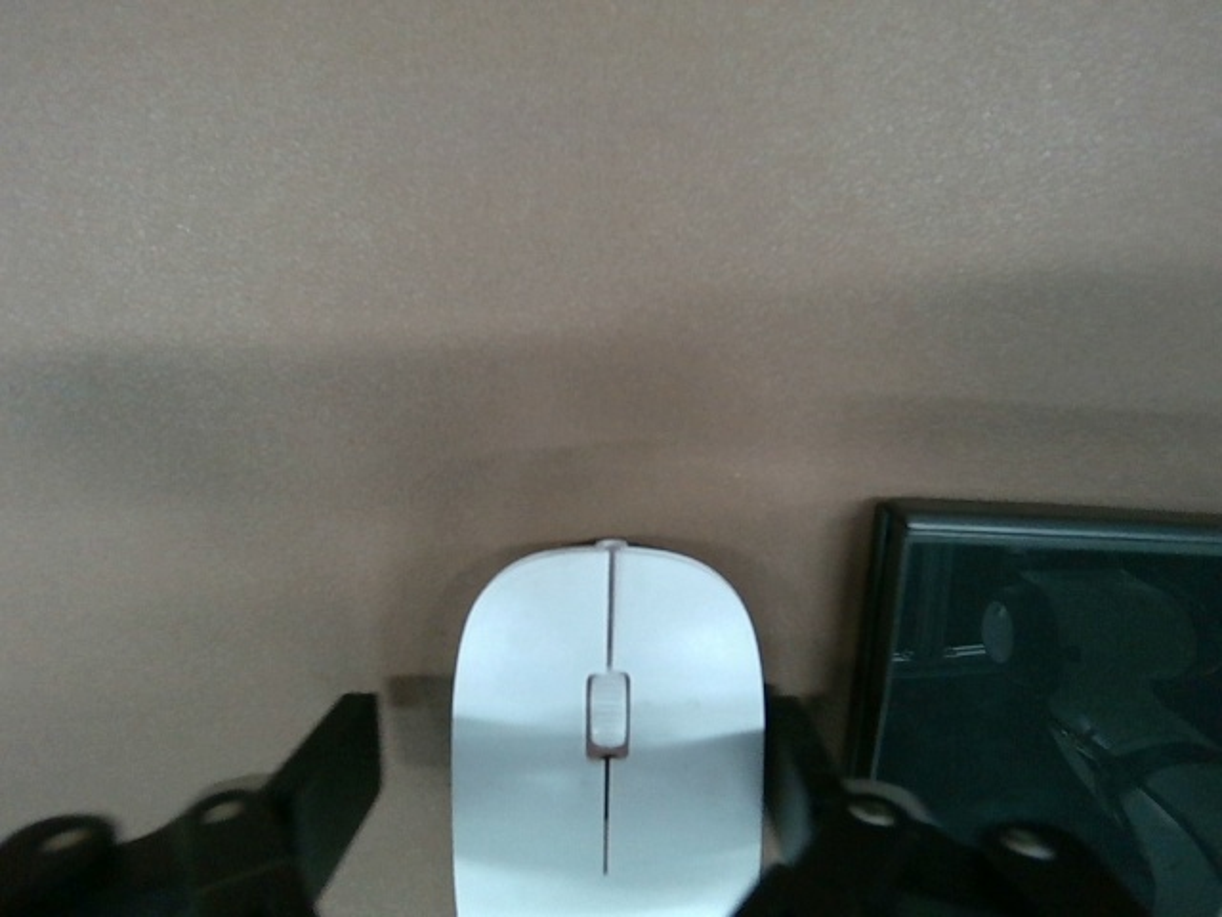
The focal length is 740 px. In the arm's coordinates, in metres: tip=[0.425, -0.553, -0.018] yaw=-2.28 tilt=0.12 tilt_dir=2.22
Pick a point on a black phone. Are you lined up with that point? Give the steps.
Black phone: at (1041, 709)
Spot straight below the gripper: (570, 746)
Offset right in the image ≈ 0.086 m
Offset up in the image ≈ 0.024 m
Image right, in the arm's axes = (cos(yaw), sin(yaw)) = (cos(-2.28), sin(-2.28)) = (-0.651, -0.759)
Image up, in the arm's axes = (-sin(yaw), cos(yaw)) = (0.759, -0.651)
Move = offset right * image right + offset up * image up = 0.086 * (-0.651, -0.759) + 0.024 * (0.759, -0.651) = (-0.038, -0.081) m
New position = tip + move = (0.425, -0.553) + (-0.038, -0.081) = (0.387, -0.634) m
Distance to move = sqrt((-0.038)^2 + (-0.081)^2) = 0.089 m
Lined up (within 0.02 m)? 0.089 >= 0.02, so no
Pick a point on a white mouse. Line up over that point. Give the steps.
White mouse: at (608, 734)
Spot straight below the gripper: (570, 746)
Offset right in the image ≈ 0.010 m
Offset up in the image ≈ 0.023 m
Image right, in the arm's axes = (cos(yaw), sin(yaw)) = (cos(-2.28), sin(-2.28)) = (-0.651, -0.759)
Image up, in the arm's axes = (-sin(yaw), cos(yaw)) = (0.759, -0.651)
Move = offset right * image right + offset up * image up = 0.010 * (-0.651, -0.759) + 0.023 * (0.759, -0.651) = (0.011, -0.023) m
New position = tip + move = (0.425, -0.553) + (0.011, -0.023) = (0.436, -0.576) m
Distance to move = sqrt(0.011^2 + (-0.023)^2) = 0.025 m
Lined up before moving (within 0.02 m)? 0.025 >= 0.02, so no
